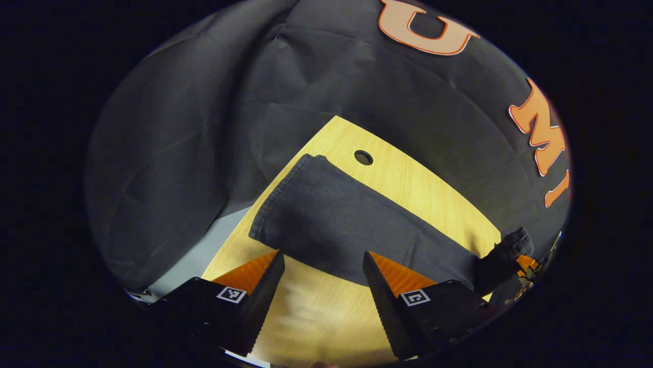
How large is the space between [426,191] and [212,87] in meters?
0.679

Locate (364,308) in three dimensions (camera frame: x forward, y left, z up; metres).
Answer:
(0.205, -0.068, -0.240)

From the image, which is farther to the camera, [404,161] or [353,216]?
[404,161]

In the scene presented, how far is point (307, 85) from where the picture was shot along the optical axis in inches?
17.22

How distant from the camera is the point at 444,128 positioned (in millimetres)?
362

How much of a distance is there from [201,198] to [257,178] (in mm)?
304

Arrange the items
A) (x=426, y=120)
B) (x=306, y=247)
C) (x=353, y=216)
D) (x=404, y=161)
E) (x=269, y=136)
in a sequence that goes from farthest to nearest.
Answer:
(x=269, y=136) > (x=404, y=161) > (x=426, y=120) > (x=353, y=216) > (x=306, y=247)

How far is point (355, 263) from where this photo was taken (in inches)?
9.71

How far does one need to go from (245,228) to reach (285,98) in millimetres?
490

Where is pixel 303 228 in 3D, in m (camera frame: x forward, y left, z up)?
(0.252, 0.036, -0.074)

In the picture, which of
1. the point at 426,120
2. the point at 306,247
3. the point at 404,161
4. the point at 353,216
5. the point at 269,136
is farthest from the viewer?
the point at 269,136

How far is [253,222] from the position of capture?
0.227m

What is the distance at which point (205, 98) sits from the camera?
0.269 metres

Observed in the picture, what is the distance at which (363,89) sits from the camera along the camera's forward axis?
0.393 m

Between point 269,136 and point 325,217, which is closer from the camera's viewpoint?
point 325,217

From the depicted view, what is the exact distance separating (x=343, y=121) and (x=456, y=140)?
372 mm

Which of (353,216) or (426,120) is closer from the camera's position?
(353,216)

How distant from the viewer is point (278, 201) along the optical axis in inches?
10.20

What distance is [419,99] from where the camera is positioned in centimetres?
33.3

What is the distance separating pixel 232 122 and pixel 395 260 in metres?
0.628

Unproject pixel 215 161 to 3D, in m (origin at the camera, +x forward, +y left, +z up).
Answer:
(0.481, 0.396, 0.107)

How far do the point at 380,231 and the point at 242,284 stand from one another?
27.3 centimetres

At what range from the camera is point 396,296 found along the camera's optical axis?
0.221 ft
